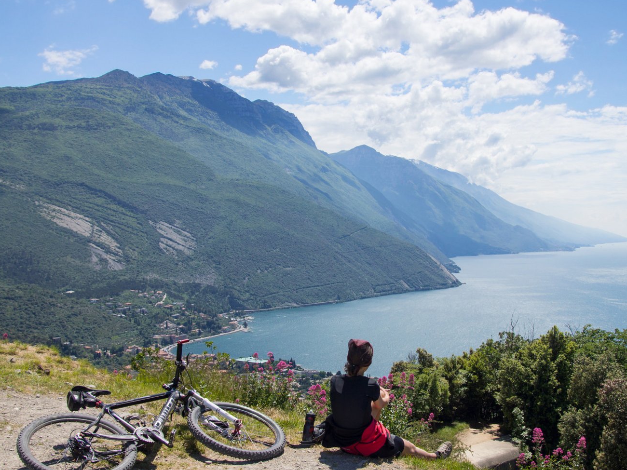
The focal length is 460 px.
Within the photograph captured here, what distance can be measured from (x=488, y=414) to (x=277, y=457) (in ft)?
40.6

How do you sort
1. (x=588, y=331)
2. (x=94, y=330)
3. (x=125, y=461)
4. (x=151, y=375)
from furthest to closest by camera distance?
(x=94, y=330)
(x=588, y=331)
(x=151, y=375)
(x=125, y=461)

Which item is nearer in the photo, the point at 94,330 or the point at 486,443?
the point at 486,443

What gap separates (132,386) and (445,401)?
987 cm

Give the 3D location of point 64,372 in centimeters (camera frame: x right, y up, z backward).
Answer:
(-451, -252, -862)

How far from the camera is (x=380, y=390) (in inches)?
210

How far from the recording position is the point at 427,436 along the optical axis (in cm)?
766

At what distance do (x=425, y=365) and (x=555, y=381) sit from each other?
298 inches

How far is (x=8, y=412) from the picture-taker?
6000mm

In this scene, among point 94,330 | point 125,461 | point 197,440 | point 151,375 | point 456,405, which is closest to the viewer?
point 125,461

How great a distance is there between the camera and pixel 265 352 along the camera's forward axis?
72971 mm

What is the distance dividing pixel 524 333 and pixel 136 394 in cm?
6971

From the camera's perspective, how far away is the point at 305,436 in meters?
5.64

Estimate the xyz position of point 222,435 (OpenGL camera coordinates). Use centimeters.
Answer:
(-103, -230, -530)

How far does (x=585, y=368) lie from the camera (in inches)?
469

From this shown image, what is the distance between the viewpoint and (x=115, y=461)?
15.2ft

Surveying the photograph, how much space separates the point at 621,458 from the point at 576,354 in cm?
817

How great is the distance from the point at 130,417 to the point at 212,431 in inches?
35.6

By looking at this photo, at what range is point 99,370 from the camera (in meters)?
9.54

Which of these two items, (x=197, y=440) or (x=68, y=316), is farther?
(x=68, y=316)

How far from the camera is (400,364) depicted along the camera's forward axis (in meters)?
22.5

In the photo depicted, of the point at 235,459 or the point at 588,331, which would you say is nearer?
the point at 235,459

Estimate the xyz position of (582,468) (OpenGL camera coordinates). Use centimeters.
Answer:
(437, -380, -722)
